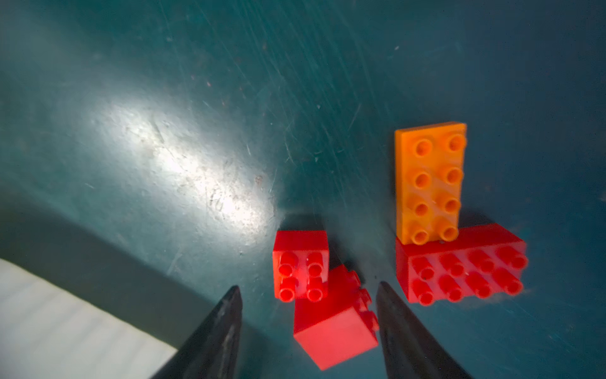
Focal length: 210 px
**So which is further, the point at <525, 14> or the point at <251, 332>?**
The point at <251, 332>.

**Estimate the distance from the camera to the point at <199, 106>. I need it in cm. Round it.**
Approximately 11 centimetres.

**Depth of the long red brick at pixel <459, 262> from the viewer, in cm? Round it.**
Approximately 12 centimetres.

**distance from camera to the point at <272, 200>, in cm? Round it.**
Approximately 13 centimetres.

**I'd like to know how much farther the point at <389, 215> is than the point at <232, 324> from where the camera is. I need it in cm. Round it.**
Approximately 5 centimetres.

